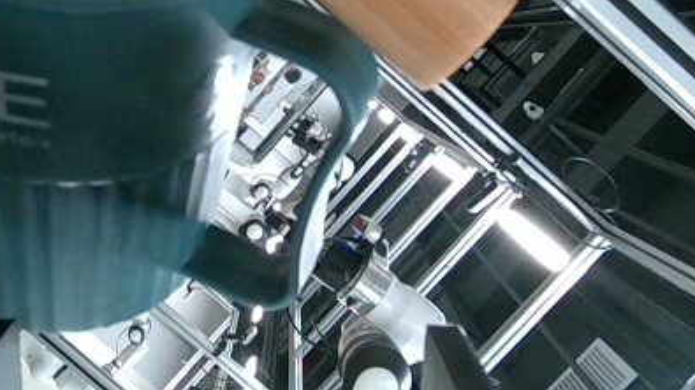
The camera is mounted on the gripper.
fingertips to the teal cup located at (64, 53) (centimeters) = 9.2
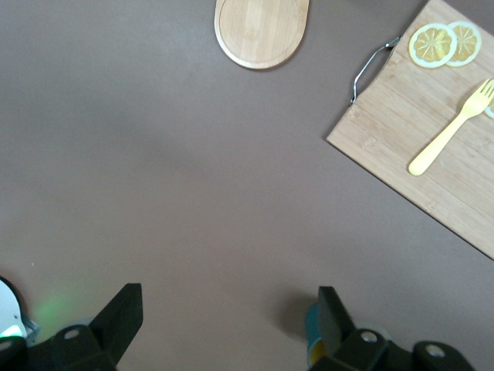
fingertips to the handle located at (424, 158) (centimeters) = 39.2
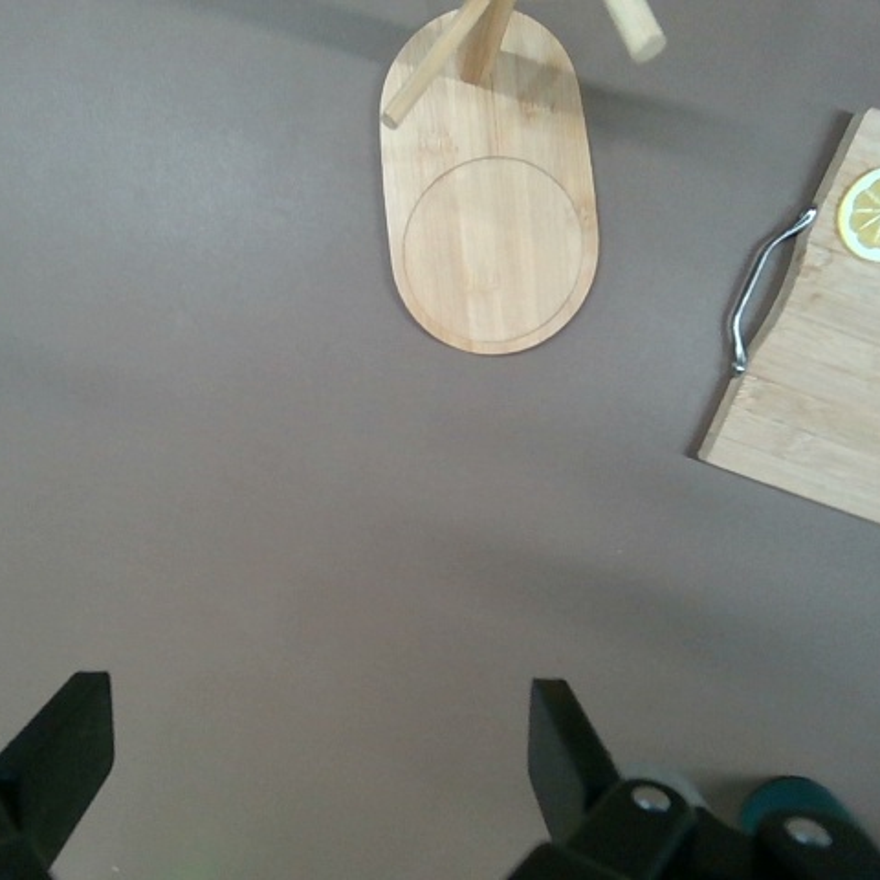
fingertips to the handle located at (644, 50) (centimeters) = 20.5
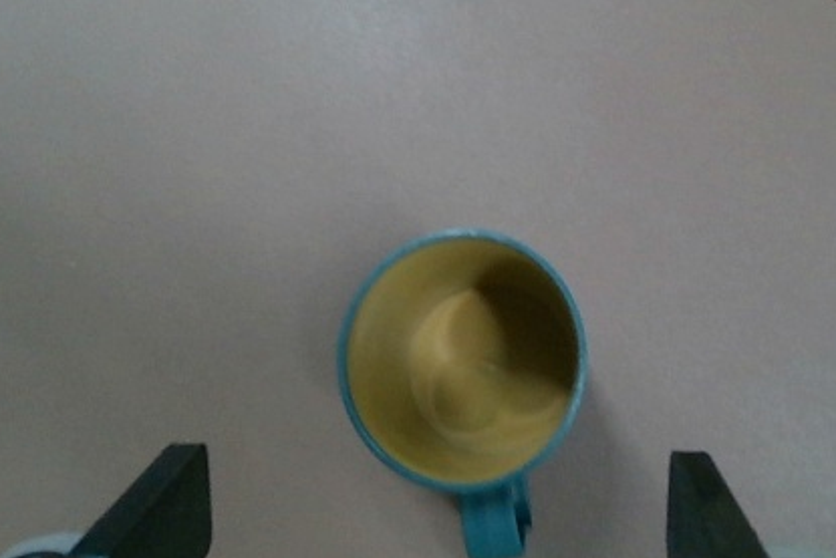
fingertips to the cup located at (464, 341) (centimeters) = 18.1
